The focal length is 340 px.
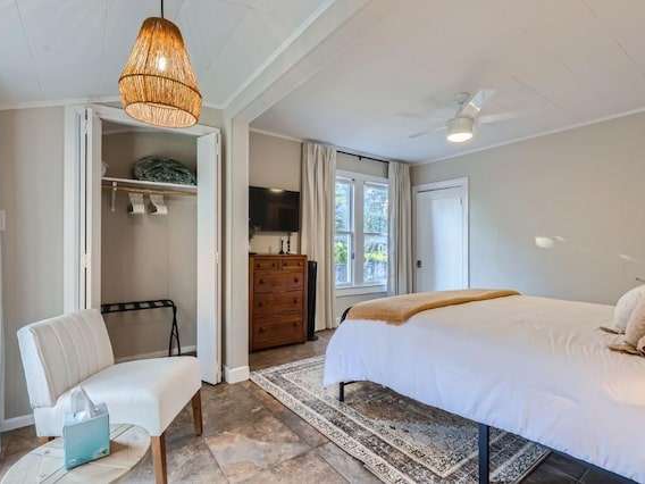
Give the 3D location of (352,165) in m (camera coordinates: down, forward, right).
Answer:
(-1.14, 5.14, 0.45)

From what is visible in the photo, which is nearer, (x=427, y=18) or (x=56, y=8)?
(x=56, y=8)

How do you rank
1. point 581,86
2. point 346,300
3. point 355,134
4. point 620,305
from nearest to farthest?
point 620,305, point 581,86, point 355,134, point 346,300

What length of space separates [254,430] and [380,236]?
12.4 ft

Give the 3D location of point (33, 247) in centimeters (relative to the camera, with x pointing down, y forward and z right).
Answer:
(3, 236, -200)

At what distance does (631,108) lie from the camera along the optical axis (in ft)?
11.2

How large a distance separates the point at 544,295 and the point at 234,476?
12.8 ft

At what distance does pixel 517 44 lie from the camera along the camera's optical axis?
2.32 m

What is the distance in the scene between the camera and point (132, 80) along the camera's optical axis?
1.31 meters

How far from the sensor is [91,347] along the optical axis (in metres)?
2.02

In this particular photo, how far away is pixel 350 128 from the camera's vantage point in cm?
407

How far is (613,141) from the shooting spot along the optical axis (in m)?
3.61

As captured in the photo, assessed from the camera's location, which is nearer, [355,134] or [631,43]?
[631,43]

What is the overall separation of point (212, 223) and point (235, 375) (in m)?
1.36

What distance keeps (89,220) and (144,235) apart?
106 centimetres

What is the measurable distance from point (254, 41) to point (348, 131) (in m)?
2.18

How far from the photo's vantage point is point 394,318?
223 centimetres

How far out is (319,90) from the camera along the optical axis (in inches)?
120

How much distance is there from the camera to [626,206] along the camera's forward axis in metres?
3.53

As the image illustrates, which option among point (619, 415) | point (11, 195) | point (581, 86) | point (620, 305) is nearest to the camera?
point (619, 415)

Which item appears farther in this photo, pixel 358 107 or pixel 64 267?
pixel 358 107

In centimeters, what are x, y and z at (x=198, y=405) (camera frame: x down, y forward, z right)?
(104, 219, -80)

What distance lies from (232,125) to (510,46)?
2194 millimetres
